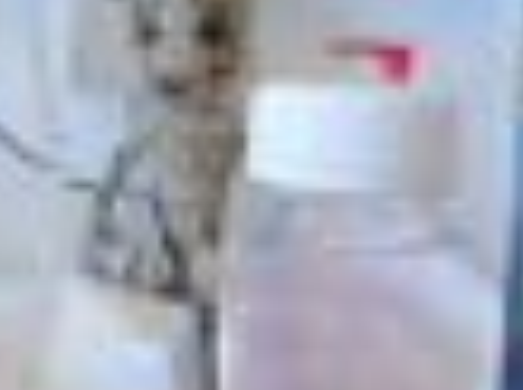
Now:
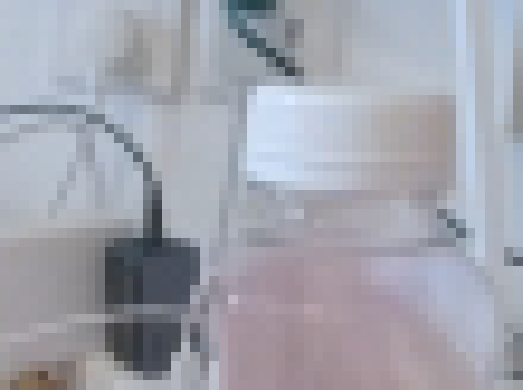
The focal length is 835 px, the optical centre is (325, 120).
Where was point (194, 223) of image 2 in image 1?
out of view
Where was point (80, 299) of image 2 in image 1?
out of view
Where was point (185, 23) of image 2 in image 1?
out of view
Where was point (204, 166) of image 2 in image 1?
out of view
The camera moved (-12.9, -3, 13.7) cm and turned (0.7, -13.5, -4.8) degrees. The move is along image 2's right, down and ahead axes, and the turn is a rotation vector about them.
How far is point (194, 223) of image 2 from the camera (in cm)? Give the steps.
Same point in image 1: out of view, so can't triangulate
Depth by eye ≈ 48.2 cm
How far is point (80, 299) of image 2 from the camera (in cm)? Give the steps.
Same point in image 1: out of view, so can't triangulate
Depth by eye ≈ 39.2 cm
